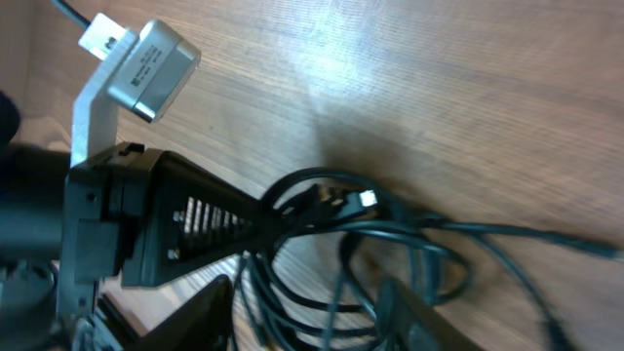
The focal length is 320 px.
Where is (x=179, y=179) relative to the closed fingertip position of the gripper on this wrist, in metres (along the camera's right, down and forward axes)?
(-0.063, -0.032, 0.059)

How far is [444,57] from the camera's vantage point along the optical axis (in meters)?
0.206

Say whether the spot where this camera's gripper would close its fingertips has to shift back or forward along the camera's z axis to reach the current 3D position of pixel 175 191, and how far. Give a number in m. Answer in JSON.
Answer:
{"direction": "forward", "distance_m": 0.059}

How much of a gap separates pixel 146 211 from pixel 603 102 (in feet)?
0.777

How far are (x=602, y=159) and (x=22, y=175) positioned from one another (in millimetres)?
282

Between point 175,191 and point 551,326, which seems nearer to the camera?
point 175,191

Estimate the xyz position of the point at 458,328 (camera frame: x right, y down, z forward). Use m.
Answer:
(0.098, 0.100, 0.205)

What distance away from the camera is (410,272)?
215mm

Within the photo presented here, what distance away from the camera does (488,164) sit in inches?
7.63

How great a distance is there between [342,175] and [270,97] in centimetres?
10.6

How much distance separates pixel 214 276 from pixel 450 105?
10.80 inches

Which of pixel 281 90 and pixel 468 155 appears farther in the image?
pixel 281 90

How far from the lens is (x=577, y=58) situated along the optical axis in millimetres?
171

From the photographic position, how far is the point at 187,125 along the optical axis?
1.134 ft

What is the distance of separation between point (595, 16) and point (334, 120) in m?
0.161

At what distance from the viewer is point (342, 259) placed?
234mm

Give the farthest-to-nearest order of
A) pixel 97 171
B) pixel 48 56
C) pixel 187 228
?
pixel 48 56, pixel 187 228, pixel 97 171

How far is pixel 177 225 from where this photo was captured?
158 millimetres

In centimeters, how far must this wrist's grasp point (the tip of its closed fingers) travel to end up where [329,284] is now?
17.0

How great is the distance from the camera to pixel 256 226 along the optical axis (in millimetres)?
187

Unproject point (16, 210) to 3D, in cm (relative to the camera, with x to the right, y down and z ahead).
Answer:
(-12.4, 1.5, 13.3)

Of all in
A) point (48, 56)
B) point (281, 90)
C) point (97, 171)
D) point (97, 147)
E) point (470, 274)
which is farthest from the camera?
point (48, 56)

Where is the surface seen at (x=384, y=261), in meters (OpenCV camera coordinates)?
(0.055, 0.063, 0.230)

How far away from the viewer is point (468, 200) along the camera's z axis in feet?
0.657

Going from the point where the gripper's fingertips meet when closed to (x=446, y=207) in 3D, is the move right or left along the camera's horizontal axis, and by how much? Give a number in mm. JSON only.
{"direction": "right", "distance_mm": 90}

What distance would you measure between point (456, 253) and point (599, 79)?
0.396 feet

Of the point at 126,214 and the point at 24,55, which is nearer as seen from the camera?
the point at 126,214
